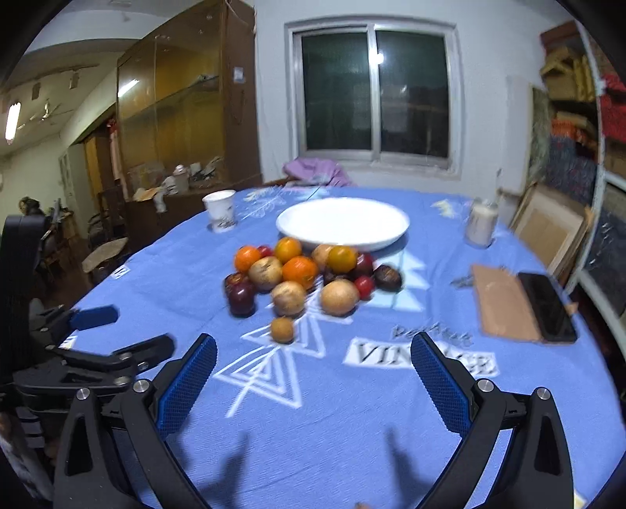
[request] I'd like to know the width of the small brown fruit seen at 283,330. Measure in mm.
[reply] 26 mm
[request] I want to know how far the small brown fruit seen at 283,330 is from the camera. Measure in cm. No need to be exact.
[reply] 24 cm
